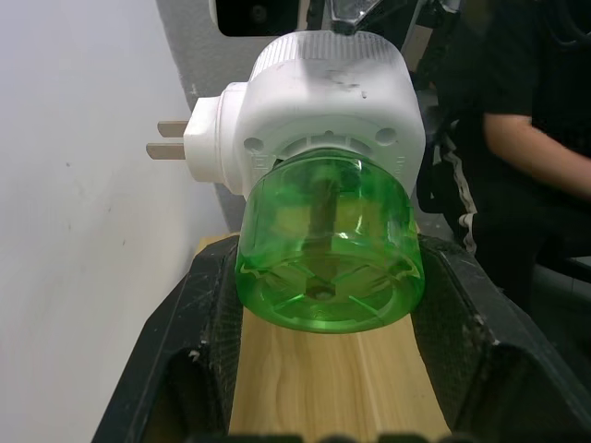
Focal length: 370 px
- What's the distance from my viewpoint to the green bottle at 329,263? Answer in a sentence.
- The green bottle at 329,263 sits 7.1 centimeters from the camera.
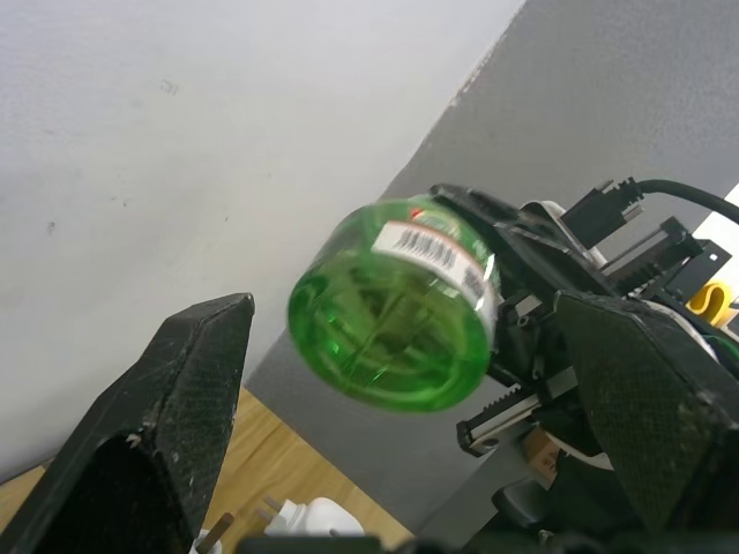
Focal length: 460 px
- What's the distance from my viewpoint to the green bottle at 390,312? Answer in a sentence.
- The green bottle at 390,312 sits 10.8 centimeters from the camera.
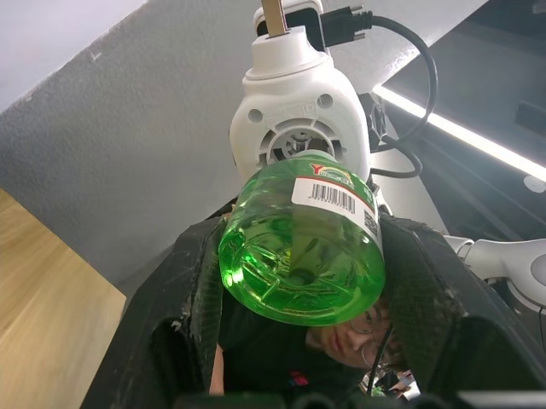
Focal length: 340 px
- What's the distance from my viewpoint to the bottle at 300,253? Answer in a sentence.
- The bottle at 300,253 sits 8.5 centimeters from the camera.
